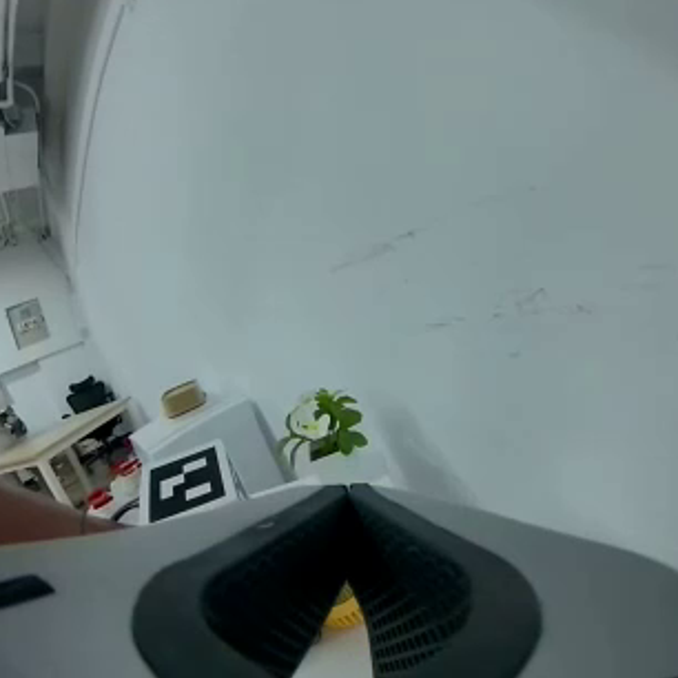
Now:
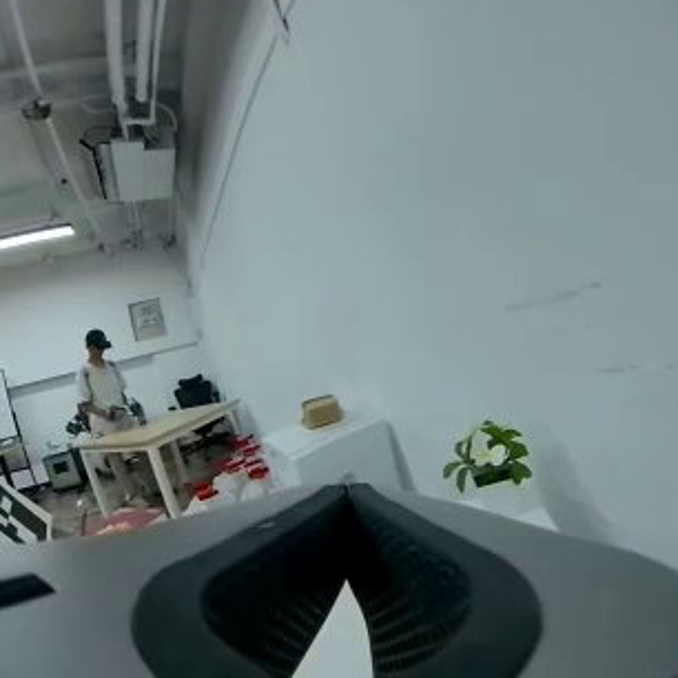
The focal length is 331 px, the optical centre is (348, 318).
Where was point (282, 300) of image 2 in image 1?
[145, 285]
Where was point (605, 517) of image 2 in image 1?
[462, 478]
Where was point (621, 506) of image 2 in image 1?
[475, 466]
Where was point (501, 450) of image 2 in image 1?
[327, 420]
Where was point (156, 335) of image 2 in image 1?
[38, 339]
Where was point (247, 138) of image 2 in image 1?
[100, 113]
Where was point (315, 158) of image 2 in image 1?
[156, 128]
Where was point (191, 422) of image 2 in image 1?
[80, 428]
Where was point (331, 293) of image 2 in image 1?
[183, 272]
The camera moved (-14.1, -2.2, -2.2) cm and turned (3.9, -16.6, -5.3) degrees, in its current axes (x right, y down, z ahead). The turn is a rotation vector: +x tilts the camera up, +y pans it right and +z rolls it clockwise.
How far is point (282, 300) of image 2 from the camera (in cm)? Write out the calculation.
Match in image 1: (145, 285)
Lens distortion: too large to triangulate
Depth ≈ 146.8 cm
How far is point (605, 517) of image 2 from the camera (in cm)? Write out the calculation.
Match in image 1: (462, 478)
Lens distortion: too large to triangulate
Depth ≈ 41.7 cm
